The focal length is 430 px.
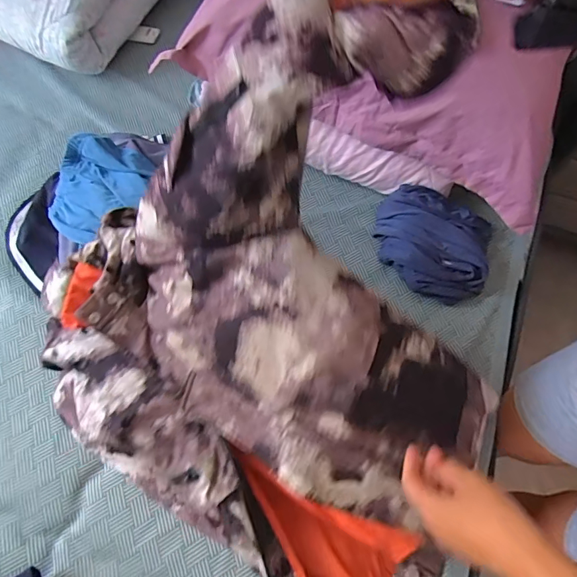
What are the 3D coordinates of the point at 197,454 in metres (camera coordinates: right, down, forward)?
(-0.121, 0.216, 0.573)

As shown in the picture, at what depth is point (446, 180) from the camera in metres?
0.804

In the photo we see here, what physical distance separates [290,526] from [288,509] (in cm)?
1.9

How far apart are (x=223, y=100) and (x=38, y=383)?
607 mm

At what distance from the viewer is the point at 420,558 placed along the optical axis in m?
0.632

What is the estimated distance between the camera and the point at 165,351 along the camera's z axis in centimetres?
58.1

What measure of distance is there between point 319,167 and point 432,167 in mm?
216

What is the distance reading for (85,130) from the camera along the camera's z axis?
92.1cm

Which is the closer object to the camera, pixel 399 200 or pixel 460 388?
pixel 460 388

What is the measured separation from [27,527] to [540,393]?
0.776 m

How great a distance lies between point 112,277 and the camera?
558 mm

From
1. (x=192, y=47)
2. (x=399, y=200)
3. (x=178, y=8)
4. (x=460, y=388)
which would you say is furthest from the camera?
(x=178, y=8)

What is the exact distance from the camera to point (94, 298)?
0.550 metres

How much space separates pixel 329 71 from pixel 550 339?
140.9 centimetres

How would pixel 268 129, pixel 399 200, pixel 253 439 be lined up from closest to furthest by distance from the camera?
1. pixel 268 129
2. pixel 253 439
3. pixel 399 200

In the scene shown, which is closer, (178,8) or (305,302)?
(305,302)

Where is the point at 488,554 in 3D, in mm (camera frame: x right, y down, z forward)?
(147, 196, 342)

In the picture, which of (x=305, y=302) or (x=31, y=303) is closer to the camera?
(x=305, y=302)

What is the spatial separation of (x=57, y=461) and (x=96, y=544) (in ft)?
0.456

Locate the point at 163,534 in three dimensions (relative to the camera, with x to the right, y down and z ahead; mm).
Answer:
(-192, 372, 668)

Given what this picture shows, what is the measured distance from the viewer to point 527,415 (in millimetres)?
656

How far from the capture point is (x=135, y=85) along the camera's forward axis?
95.5 centimetres

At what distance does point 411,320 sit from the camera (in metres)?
0.804
